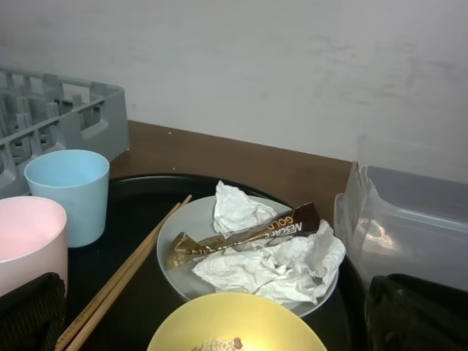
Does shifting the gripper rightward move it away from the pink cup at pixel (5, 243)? yes
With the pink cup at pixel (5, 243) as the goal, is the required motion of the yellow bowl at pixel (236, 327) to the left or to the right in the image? left
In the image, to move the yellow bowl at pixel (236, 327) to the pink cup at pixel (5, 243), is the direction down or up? up
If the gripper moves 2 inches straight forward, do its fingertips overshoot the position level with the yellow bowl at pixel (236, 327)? no
